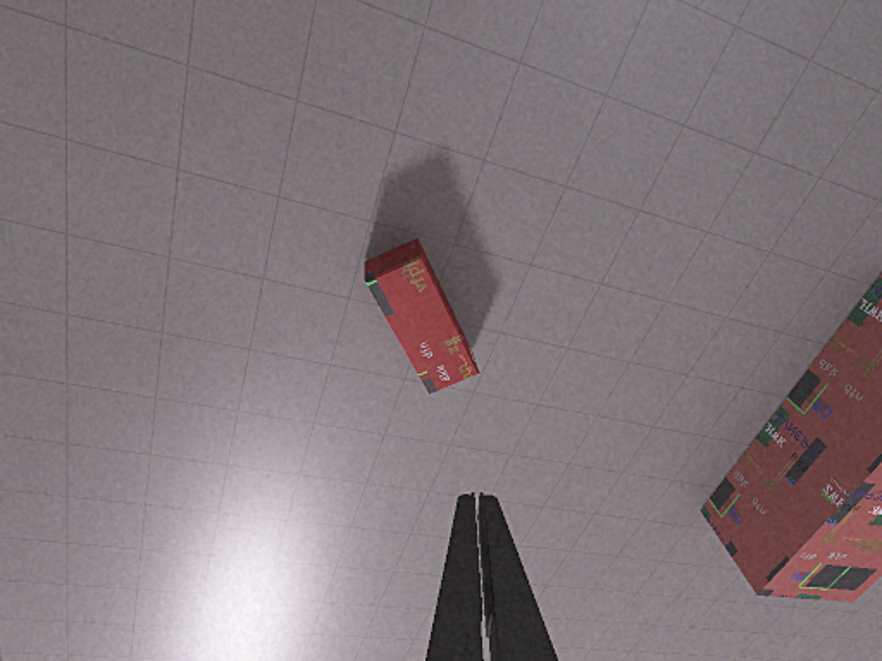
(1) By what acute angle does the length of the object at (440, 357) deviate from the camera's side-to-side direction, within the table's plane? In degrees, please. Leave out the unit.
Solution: 67
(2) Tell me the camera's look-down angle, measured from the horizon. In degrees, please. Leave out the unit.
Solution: 58
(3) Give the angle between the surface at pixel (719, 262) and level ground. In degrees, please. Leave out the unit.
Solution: 0
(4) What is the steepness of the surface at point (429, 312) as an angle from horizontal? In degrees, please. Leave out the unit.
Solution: 0
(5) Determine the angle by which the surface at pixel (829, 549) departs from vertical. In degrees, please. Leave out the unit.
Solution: 90
